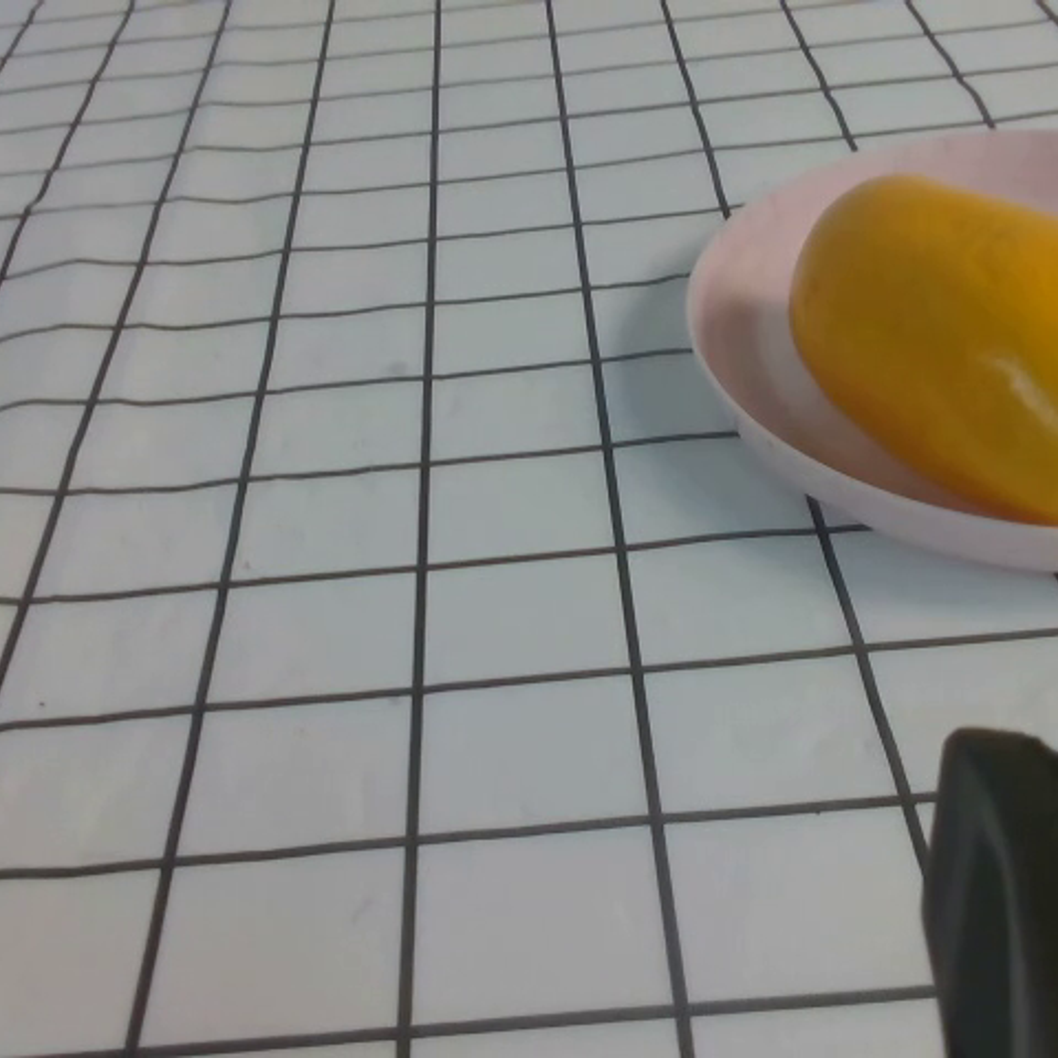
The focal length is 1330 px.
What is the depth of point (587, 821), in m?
0.264
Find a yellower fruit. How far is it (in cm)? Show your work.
Pixel: (995, 340)
Opposite edges: (954, 489), (1046, 215)
Size in pixels = √((1046 - 954)² + (489 - 215)²) = 289 px
Actual size ≈ 6.6 cm
Distance = focal length · actual size / size in pixels = 1330 · 6.6 / 289 = 30.4 cm
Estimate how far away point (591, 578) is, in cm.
31.5
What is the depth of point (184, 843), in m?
0.272
